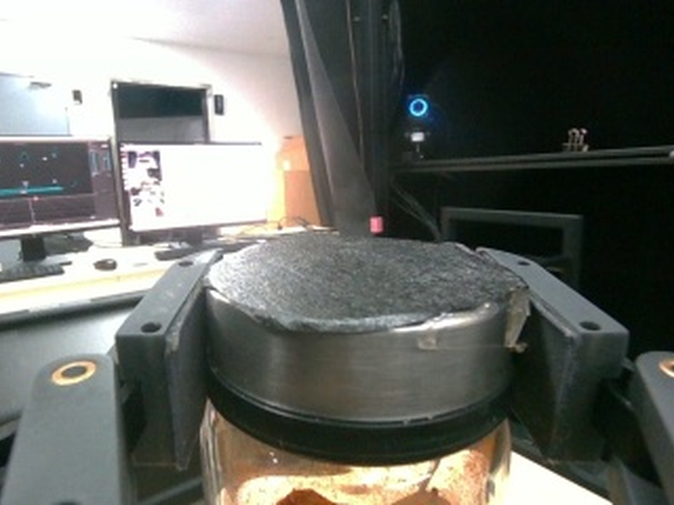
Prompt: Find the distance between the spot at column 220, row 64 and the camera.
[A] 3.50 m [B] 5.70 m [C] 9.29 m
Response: A

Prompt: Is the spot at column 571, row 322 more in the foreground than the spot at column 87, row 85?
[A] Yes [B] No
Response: A

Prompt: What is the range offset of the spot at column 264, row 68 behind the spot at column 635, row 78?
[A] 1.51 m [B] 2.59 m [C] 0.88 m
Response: B

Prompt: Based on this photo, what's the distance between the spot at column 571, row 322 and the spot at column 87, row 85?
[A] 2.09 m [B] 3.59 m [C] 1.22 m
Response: B

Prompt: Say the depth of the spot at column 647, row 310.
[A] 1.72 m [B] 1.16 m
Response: B

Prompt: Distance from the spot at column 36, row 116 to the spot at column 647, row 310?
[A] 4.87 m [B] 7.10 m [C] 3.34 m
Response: C

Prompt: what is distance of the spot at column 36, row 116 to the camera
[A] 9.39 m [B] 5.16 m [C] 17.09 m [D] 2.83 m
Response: D

